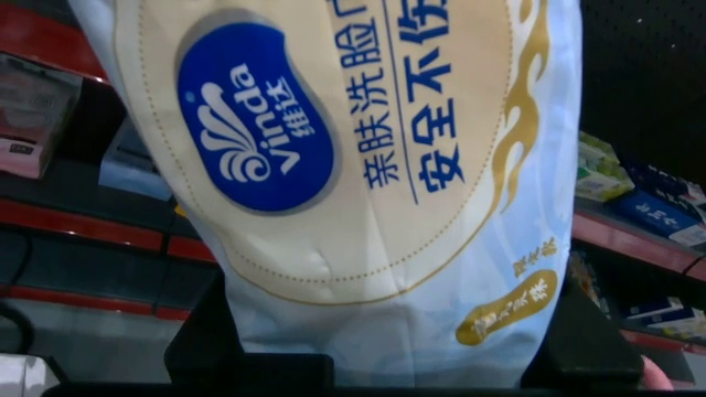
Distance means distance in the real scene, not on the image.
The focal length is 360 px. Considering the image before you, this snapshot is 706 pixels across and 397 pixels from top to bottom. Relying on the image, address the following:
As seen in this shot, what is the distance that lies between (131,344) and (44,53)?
85.9 centimetres

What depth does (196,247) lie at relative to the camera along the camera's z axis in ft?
2.219

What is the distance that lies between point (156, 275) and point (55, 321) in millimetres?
246

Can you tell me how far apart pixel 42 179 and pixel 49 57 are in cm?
39.8

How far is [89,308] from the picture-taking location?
2.922 ft

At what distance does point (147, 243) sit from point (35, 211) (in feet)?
0.553

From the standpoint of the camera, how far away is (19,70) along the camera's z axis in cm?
62.1

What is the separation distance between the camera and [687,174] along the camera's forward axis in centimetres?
61.6

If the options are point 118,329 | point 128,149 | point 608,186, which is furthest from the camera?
point 118,329

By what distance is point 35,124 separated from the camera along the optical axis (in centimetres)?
60.1

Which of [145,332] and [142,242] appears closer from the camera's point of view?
[142,242]

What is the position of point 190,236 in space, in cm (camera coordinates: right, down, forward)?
(-28.6, 6.7, 66.7)

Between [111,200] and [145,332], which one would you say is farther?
[145,332]

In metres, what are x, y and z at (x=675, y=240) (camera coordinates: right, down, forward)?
(0.530, 0.066, 0.584)

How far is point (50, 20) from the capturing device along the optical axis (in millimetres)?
297

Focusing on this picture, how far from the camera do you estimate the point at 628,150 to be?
22.39 inches

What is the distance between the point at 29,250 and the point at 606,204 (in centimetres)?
116.8

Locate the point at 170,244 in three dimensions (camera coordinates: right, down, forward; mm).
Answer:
(-321, 81, 665)

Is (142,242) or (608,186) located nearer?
(608,186)

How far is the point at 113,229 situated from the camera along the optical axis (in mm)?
633

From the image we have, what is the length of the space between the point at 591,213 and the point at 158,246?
71.8cm

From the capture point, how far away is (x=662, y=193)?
55.2 cm

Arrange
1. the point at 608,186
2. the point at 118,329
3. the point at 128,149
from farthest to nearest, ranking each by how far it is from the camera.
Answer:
the point at 118,329, the point at 128,149, the point at 608,186
